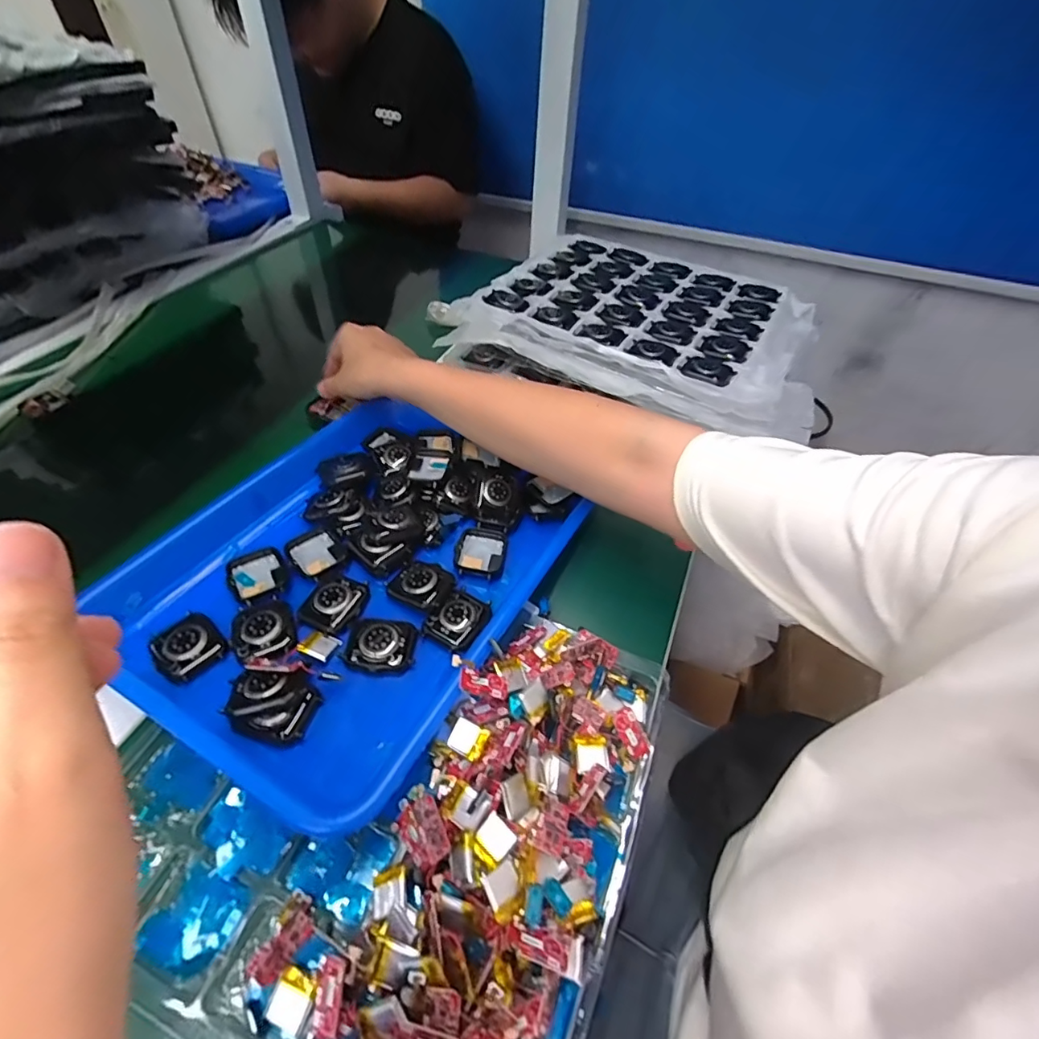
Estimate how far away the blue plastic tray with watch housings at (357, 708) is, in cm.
38.4
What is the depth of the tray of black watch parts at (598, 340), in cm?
54.4
